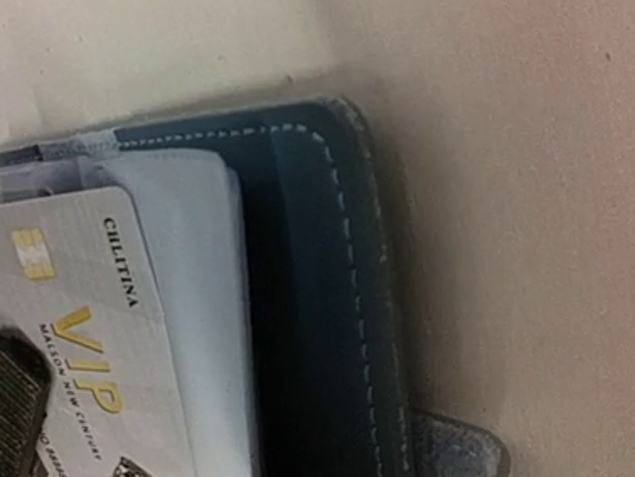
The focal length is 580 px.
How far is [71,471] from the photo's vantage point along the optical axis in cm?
13.4

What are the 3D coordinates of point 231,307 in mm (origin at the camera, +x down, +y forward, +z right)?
(10, 79, -12)

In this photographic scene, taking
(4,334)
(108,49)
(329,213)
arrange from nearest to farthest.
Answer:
(329,213) → (108,49) → (4,334)

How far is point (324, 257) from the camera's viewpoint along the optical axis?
0.07 metres

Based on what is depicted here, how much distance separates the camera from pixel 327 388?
0.245ft

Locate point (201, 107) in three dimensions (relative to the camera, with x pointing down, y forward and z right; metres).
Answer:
(-0.020, 0.084, -0.017)

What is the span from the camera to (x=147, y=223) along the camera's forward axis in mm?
87

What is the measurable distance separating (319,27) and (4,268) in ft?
0.29

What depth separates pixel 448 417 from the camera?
0.07 meters

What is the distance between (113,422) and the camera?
4.56 inches

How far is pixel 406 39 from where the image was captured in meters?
0.06

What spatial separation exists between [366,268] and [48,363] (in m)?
0.09

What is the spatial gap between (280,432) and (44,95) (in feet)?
0.32

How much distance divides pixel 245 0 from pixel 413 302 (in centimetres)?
4.3

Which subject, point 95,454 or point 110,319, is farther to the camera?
point 95,454

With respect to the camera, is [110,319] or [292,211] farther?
[110,319]

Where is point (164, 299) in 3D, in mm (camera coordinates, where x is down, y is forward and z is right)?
(10, 91, -25)

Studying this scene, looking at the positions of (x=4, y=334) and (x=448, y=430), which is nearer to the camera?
(x=448, y=430)

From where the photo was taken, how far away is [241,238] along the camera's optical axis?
0.07 m

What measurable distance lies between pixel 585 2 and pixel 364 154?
0.03m

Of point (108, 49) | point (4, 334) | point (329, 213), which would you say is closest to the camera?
point (329, 213)

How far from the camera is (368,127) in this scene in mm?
63

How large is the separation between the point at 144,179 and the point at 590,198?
0.06 meters
